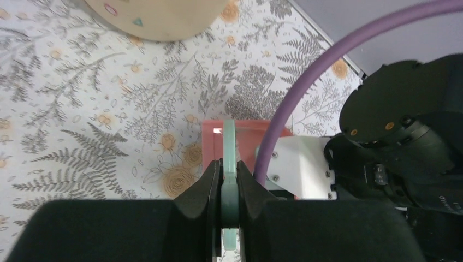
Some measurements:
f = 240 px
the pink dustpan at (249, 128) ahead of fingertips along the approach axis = 14 cm
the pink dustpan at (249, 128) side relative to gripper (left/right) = right
